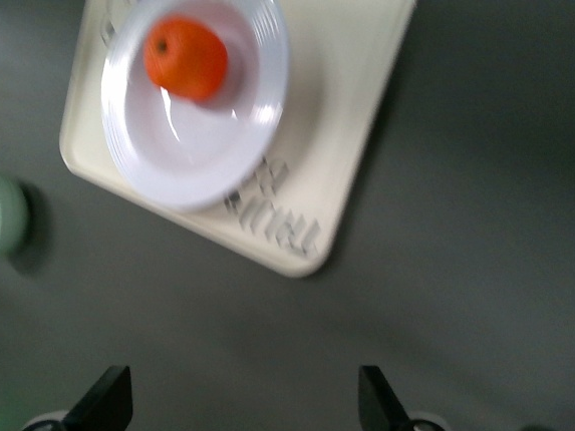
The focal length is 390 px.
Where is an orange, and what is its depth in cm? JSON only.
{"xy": [185, 55], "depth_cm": 32.1}
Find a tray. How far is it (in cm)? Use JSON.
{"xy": [278, 221], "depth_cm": 34.1}
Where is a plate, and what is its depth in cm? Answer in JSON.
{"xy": [185, 152], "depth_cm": 39.6}
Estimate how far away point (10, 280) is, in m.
0.58
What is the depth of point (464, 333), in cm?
27.0
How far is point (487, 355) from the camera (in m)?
0.26
